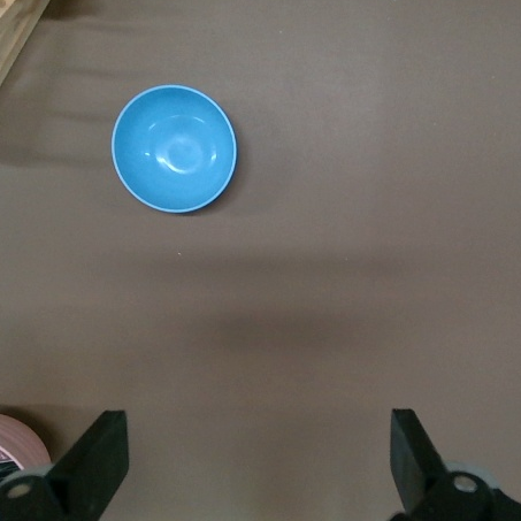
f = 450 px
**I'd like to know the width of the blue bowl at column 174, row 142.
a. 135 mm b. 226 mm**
a

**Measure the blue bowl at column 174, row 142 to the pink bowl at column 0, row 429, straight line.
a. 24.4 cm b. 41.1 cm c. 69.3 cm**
b

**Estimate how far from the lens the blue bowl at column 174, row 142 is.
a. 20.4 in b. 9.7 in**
a

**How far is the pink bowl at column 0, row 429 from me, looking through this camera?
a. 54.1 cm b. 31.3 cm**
a

